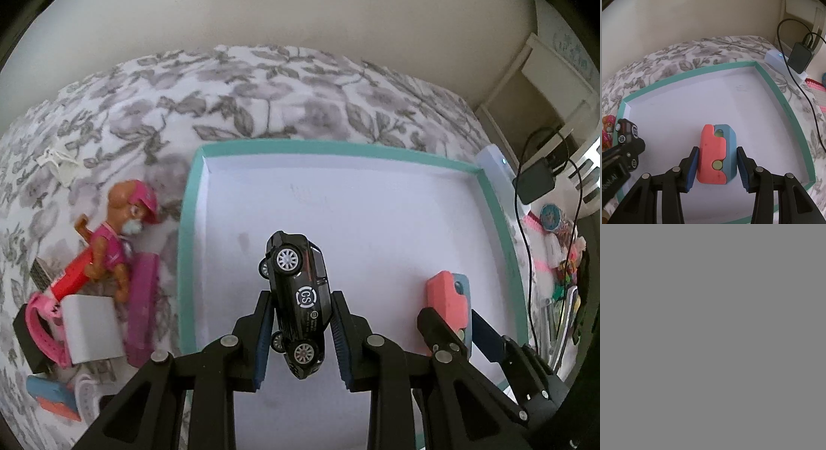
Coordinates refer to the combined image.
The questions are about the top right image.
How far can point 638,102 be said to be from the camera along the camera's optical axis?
18.4 centimetres

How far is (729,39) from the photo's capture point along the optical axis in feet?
1.012

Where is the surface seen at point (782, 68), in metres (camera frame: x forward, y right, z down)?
(0.193, 0.157, -0.104)

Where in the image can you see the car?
[626,132]

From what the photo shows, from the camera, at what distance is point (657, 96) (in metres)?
0.188

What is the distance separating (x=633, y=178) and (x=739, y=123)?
194 mm

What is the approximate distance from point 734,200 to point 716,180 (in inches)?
1.83

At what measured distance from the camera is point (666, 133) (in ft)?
0.482

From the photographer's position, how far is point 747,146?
0.421 ft

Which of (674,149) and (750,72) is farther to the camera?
(750,72)

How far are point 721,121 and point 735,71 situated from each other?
10.4 cm

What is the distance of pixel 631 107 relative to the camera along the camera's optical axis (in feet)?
0.600

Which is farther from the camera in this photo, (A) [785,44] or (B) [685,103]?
(A) [785,44]

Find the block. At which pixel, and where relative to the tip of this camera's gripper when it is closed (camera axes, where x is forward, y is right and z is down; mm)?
(716, 155), offset (-25, -1, -5)

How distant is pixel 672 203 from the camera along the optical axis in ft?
0.129

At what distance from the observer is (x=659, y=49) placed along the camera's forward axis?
1.077ft

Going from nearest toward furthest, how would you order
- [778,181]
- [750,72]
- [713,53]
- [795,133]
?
1. [778,181]
2. [795,133]
3. [750,72]
4. [713,53]

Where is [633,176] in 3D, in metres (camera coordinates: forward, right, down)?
(0.112, -0.135, 0.100)

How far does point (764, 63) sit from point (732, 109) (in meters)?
0.166
